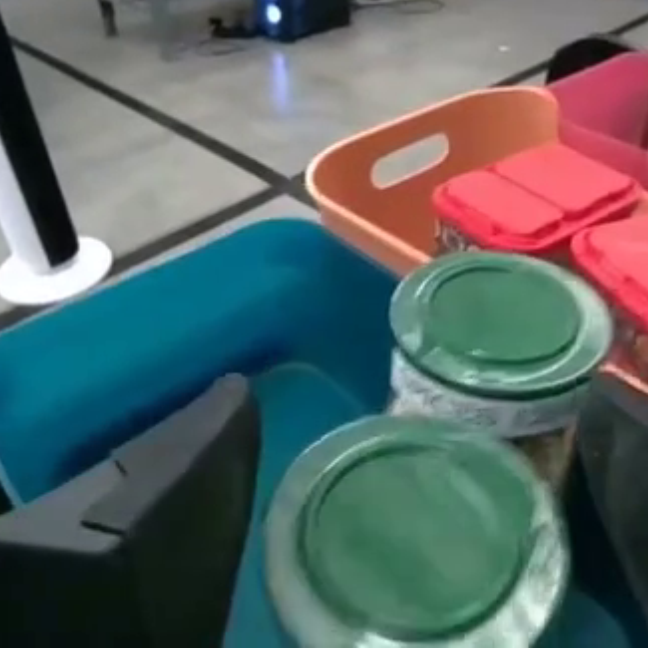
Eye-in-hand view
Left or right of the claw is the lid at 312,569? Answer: left
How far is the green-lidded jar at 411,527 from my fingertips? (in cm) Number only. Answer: 1.9
